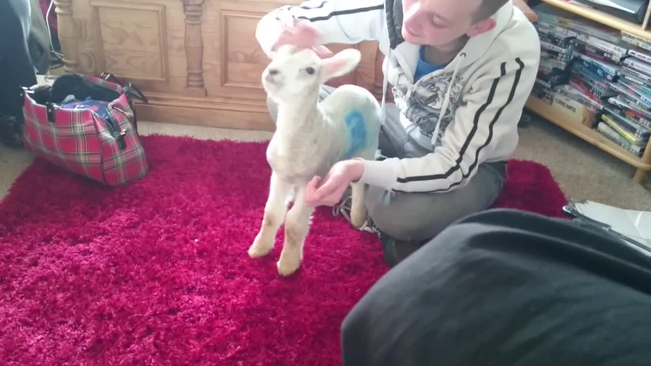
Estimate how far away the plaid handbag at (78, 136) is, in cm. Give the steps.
Opposite edges: (23, 135), (140, 136)
True size ≈ 30.9 cm
Size in pixels = √((140 − 23)² + (136 − 135)²) = 117 px
Focal length ≈ 520 px
Depth = focal length × true size / size in pixels = 520 × 30.9 / 117 = 137.3 cm
